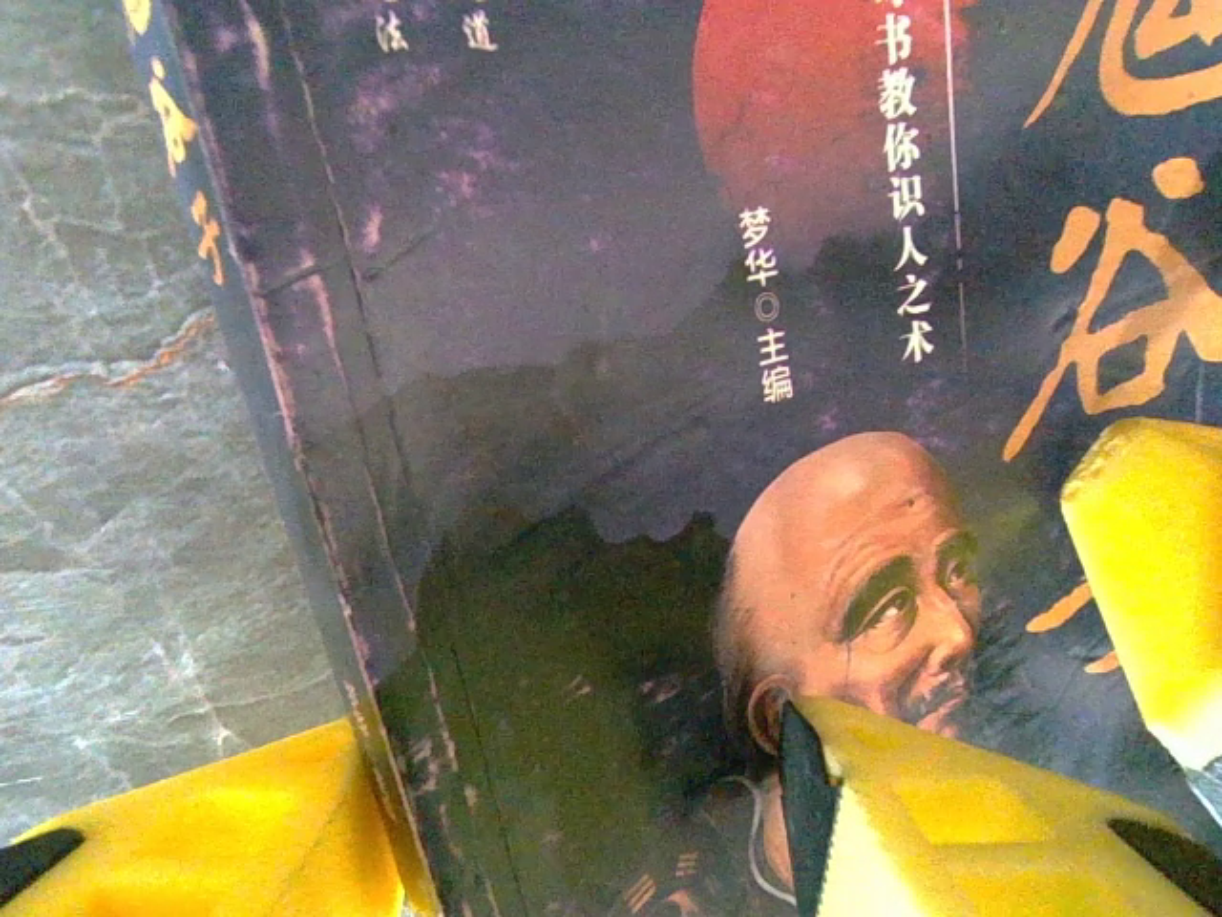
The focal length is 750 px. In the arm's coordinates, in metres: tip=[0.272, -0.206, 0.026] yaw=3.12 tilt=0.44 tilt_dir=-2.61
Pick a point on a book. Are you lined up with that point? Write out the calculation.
Book: at (571, 287)
Spot straight below the gripper: (611, 738)
Offset right in the picture ≈ -0.005 m
Offset up in the picture ≈ 0.055 m
Picture right, in the arm's axes = (cos(yaw), sin(yaw)) = (cos(3.12), sin(3.12)) = (-1.000, 0.022)
Picture up, in the arm's axes = (-sin(yaw), cos(yaw)) = (-0.022, -1.000)
Move = offset right · picture right + offset up · picture up = -0.005 · (-1.000, 0.022) + 0.055 · (-0.022, -1.000) = (0.004, -0.055) m
New position = tip + move = (0.272, -0.206) + (0.004, -0.055) = (0.276, -0.261) m
Length of the move = √(0.004² + (-0.055)²) = 0.055 m
Lined up (within 0.02 m)? 0.055 ≥ 0.02, so no
